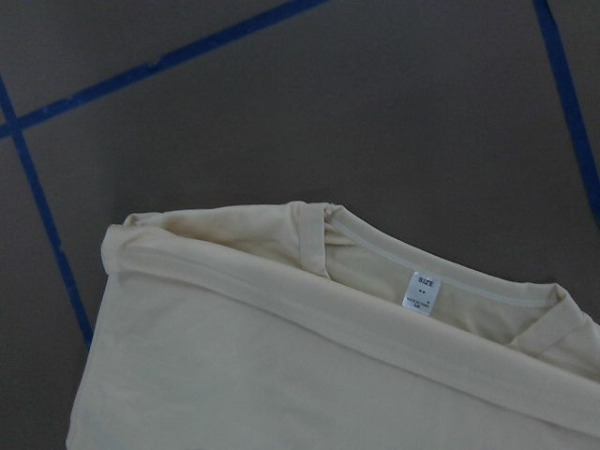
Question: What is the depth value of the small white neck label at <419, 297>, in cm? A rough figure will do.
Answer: Close to 31cm.

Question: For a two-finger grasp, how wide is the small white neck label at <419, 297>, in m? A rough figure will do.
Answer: Probably around 0.02m.

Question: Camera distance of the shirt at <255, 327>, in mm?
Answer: It's about 334mm away.

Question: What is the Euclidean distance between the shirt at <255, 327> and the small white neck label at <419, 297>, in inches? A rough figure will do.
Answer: approx 5in

